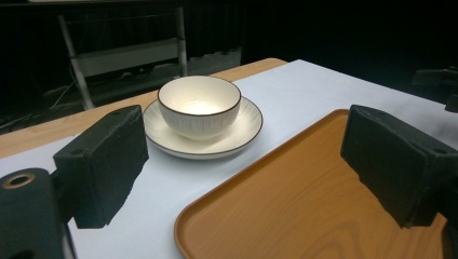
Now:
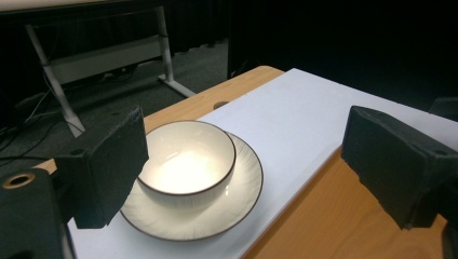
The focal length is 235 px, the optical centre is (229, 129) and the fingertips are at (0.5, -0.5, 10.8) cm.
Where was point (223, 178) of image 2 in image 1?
[227, 109]
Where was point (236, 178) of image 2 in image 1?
[240, 123]
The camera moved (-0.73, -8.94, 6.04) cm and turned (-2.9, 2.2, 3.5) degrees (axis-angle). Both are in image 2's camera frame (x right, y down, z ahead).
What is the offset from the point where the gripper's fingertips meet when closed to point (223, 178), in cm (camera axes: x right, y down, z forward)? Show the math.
Same point in image 1: (227, 109)
Lens distortion: small
Corrected for the turn = (227, 109) rotated by (2.9, -2.2, -3.5) degrees = (216, 97)
Disparity in y = 97 − 178 = -81 px
Pixels from centre = 97 − 129 = -32 px
Depth = (focal length × move down − pixels from centre × move ahead) / disparity = (235 × (-8.94) − (-32) × 6.04) / (-81) = (-2100.9 − (-193.28)) / (-81) = -1907.62 / (-81) = 23.6 cm
Right of the camera = (x − centre x) × depth / focal length = (223 − 229) × 23.6 / 235 = -0.6 cm
Down from the camera = (y − centre y) × depth / focal length = (178 − 129) × 23.6 / 235 = 4.9 cm
Offset = (right, down, depth) − fingertips = (-0.6, 4.9, 23.6) − (0.5, -0.5, 10.8) = (-1.1, 5.4, 12.8) cm
Between the fingers? no
